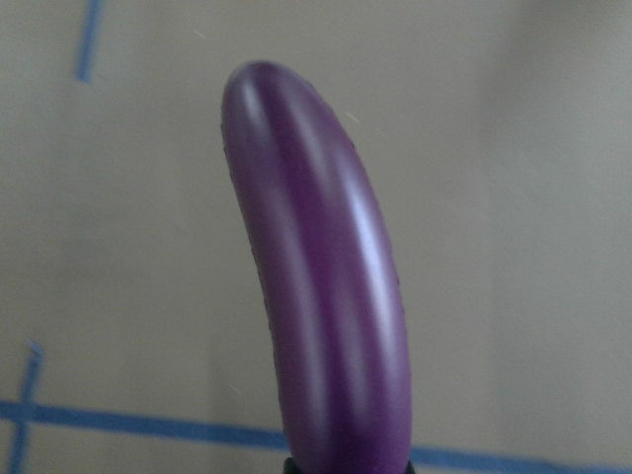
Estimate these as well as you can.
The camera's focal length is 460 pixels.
Camera-to-spot at [248, 37] range?
Roughly 302 millimetres.

In terms of depth, which comes first from the camera: the spot at [407, 121] or the spot at [69, 418]?
The spot at [69, 418], by the look of it.

Estimate how far from the lens the spot at [621, 103] is.
The camera is 299 millimetres from the spot at [621, 103].

